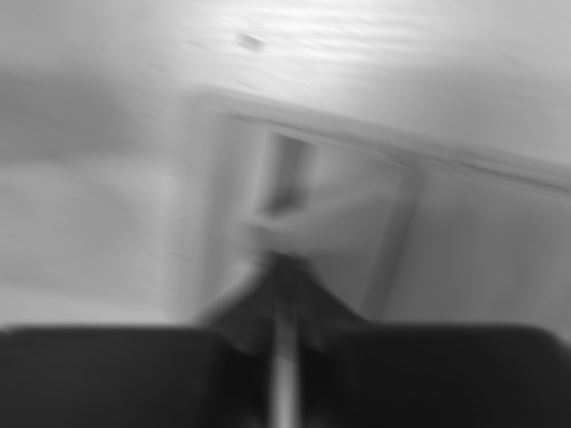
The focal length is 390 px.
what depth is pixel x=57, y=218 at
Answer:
approx. 0.182 m
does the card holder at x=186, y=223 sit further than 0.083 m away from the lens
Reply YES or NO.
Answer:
YES
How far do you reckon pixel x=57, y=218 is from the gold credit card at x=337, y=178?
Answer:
approx. 0.133 m
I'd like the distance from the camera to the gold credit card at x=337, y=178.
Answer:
approx. 0.141 m
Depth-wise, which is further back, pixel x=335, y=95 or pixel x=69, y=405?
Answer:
pixel x=335, y=95
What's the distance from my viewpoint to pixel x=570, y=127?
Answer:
approx. 0.121 m
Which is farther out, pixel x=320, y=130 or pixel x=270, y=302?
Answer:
pixel x=320, y=130
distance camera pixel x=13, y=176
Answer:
approx. 0.180 m
